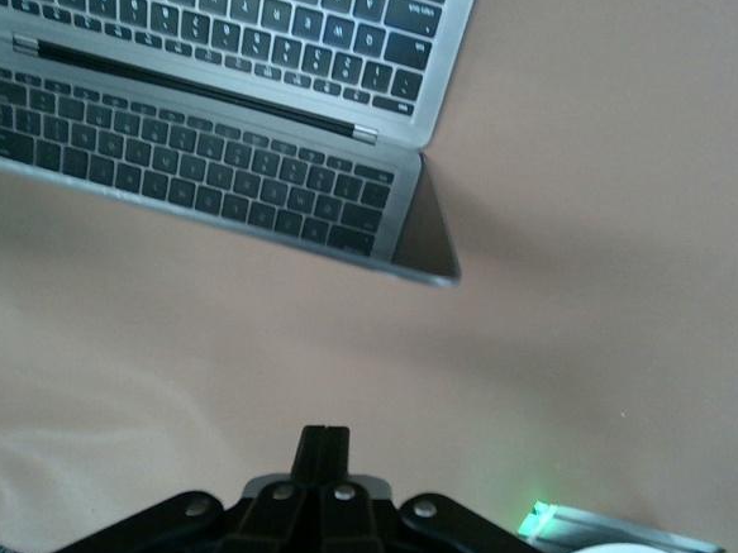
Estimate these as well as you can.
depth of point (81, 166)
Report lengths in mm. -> It's 226 millimetres away.
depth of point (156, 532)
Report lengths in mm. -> It's 100 millimetres away.
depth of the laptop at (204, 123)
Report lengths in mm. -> It's 290 millimetres away.
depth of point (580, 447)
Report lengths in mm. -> It's 434 millimetres away.
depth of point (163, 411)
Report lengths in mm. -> It's 441 millimetres away.
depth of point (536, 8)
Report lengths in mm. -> It's 285 millimetres away.
